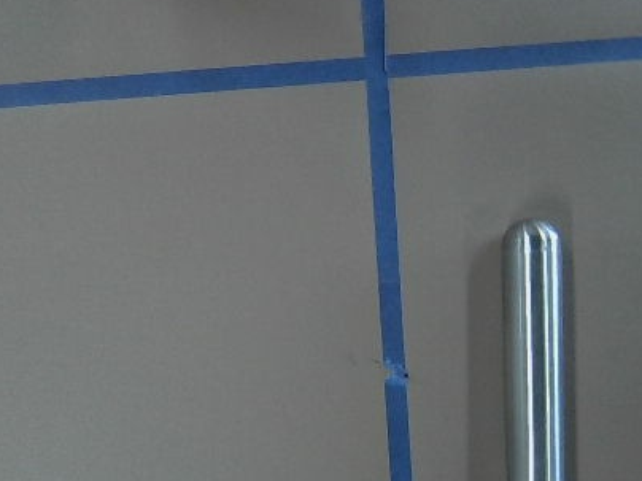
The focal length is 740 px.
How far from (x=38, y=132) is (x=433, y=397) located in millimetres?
211

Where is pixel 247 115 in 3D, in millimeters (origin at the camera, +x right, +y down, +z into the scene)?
(-32, -55, 327)

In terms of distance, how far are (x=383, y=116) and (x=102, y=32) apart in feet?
0.417

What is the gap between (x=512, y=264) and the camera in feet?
1.064

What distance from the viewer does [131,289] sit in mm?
325

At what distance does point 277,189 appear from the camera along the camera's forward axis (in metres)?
0.328

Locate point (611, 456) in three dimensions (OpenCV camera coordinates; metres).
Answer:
(0.133, 0.100, 0.343)

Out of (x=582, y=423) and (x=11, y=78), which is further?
(x=582, y=423)

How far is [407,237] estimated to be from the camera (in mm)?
333

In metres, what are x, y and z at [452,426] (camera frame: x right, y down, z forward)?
(0.060, 0.085, 0.337)

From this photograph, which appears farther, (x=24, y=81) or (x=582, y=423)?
(x=582, y=423)

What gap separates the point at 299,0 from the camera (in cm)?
32.7

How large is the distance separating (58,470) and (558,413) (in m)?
0.226

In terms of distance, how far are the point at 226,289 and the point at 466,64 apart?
0.144 meters

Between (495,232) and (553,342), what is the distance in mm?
54

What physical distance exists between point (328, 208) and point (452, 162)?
0.058 m

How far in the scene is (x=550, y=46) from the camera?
1.101 feet

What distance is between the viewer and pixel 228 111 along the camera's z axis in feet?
1.070

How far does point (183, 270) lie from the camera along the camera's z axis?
32.6 centimetres

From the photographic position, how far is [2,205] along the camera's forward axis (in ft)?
1.049
